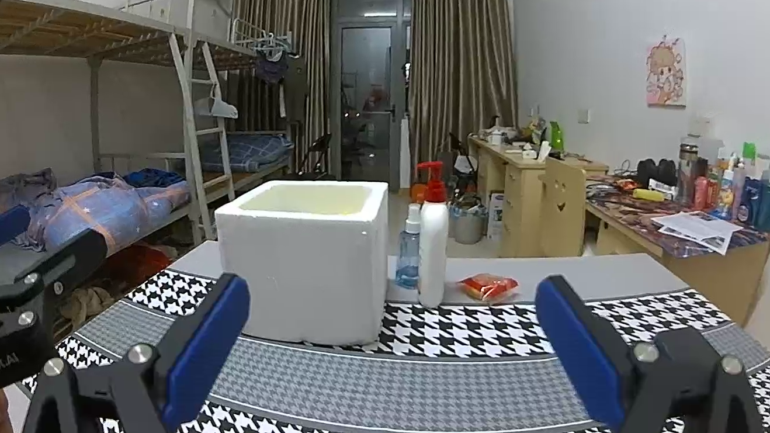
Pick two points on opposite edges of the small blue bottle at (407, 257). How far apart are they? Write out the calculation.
Physical size ≈ 12.6 cm
Edge pixels: (406, 288), (409, 205)
Size in the image = √((409 - 406)² + (288 - 205)²) = 83 px
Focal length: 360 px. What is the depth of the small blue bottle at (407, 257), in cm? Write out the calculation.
Depth = focal length × physical size / size in the image = 360 × 12.6 / 83 = 54.7 cm
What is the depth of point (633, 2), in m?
1.37
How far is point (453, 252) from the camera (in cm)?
247.2
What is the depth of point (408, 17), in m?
3.79
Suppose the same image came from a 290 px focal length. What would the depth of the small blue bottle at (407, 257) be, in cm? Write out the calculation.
Depth = focal length × physical size / size in the image = 290 × 12.6 / 83 = 44.0 cm
